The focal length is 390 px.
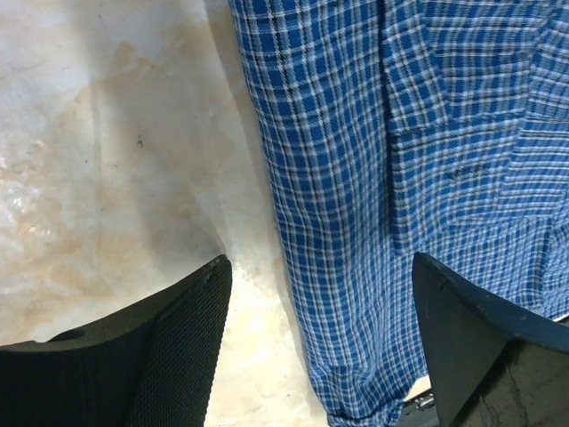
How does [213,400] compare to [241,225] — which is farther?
[213,400]

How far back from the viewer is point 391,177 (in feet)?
0.486

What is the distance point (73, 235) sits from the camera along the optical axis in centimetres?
13.0

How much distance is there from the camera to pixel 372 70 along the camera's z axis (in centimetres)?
12.2

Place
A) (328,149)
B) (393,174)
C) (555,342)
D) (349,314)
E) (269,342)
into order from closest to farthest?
1. (555,342)
2. (328,149)
3. (393,174)
4. (349,314)
5. (269,342)

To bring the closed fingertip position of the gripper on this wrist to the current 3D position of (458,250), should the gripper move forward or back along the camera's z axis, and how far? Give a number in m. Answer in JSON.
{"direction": "forward", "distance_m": 0.039}

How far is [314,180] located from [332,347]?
90 millimetres

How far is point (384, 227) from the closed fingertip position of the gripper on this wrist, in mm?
33

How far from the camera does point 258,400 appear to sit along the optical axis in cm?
21.2

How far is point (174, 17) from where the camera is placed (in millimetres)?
107

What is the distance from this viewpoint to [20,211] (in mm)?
122

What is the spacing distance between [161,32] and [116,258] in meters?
0.077

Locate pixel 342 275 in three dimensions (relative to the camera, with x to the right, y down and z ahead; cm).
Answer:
(2.4, 2.5, 15.3)

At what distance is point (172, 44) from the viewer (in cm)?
11.1

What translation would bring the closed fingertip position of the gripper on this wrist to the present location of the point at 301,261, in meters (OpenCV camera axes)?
(-0.008, 0.000, 0.004)

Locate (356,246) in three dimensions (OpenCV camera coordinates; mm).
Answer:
(29, 13, 150)

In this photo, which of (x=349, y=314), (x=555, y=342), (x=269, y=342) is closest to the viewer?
(x=555, y=342)

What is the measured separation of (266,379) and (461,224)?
5.05 inches

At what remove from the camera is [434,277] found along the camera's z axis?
11.6cm

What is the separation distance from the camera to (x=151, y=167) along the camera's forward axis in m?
0.127

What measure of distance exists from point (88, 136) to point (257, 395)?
0.158m

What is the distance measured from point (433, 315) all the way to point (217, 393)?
0.128 metres

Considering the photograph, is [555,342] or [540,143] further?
[540,143]

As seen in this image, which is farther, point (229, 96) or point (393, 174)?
point (393, 174)

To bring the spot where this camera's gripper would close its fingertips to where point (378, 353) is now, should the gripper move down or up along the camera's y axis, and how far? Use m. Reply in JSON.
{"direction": "down", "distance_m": 0.058}

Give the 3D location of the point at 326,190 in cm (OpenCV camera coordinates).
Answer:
(1.5, -0.8, 13.0)

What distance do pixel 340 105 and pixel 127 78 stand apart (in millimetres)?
62
